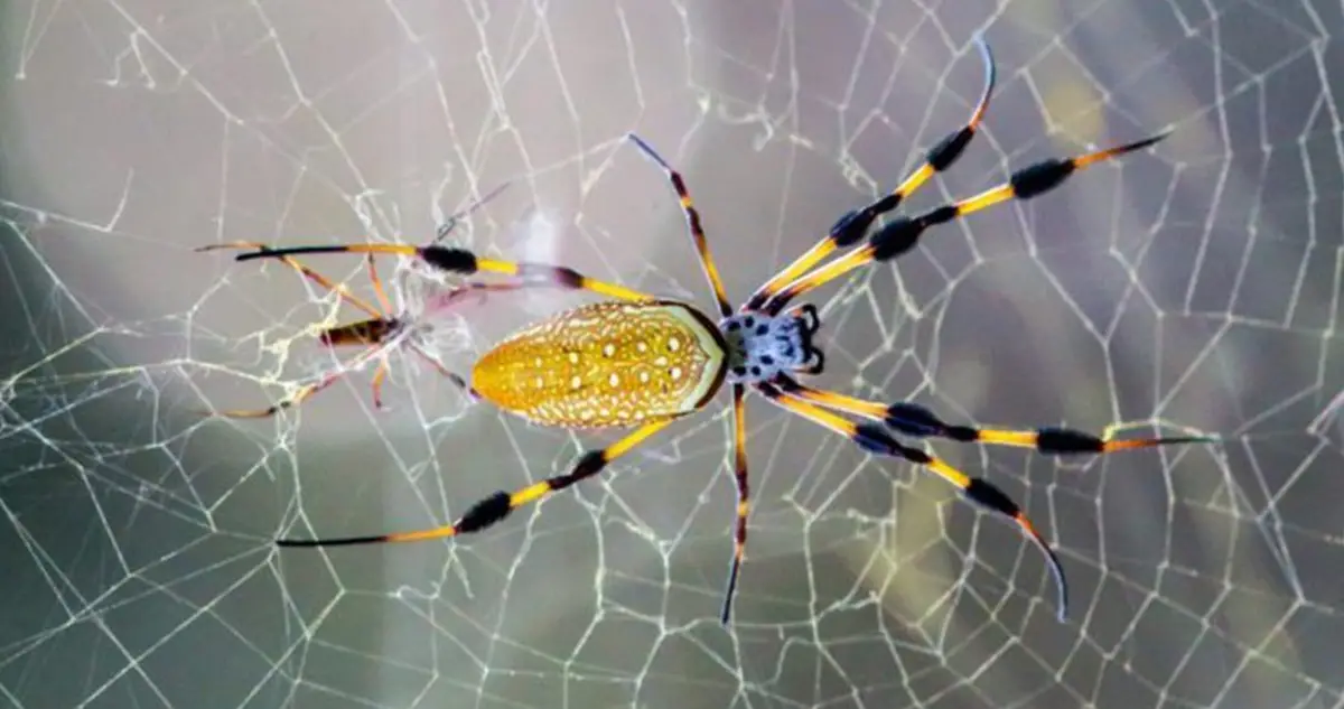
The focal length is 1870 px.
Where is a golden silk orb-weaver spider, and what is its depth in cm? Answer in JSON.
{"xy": [734, 352], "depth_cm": 19.5}
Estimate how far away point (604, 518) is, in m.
0.241
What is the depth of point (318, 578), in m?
0.232
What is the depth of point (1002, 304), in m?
0.238
